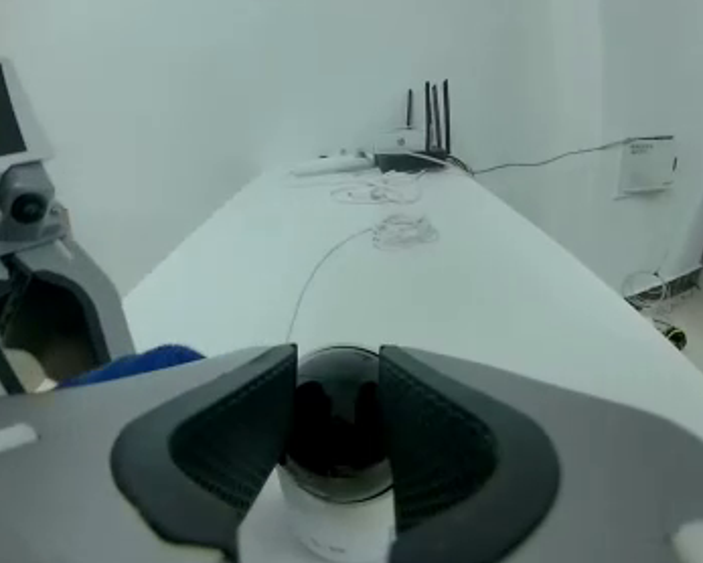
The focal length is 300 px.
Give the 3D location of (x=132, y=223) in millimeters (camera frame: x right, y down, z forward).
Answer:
(-873, -190, 1053)

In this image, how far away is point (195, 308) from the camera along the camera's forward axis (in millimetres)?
356

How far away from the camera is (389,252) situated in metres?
0.43

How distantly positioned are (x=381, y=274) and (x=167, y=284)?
0.30 metres

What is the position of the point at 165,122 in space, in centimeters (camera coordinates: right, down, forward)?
(-64.7, -51.4, 84.9)

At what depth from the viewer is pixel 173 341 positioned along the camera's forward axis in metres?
0.31

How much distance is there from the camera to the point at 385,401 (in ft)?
0.39

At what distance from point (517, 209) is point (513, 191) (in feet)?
0.21

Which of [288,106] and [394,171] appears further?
[288,106]

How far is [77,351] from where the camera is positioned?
140mm

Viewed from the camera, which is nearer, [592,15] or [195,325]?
[195,325]

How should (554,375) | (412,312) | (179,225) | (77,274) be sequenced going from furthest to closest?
(179,225) → (412,312) → (554,375) → (77,274)

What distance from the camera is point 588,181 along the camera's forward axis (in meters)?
0.82

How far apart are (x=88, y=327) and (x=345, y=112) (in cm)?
93.5

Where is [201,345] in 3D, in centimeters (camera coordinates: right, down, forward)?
(-15.1, 7.0, 30.3)

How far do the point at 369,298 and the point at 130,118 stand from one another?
43.02 inches

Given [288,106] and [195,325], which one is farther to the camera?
[288,106]

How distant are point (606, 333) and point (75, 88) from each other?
1539 millimetres

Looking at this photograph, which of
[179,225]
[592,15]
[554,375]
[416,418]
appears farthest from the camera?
[179,225]

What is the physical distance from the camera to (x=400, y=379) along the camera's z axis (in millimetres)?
107

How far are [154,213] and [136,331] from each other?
92.1 cm

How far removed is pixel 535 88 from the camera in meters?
0.82

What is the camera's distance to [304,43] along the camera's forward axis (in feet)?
2.43
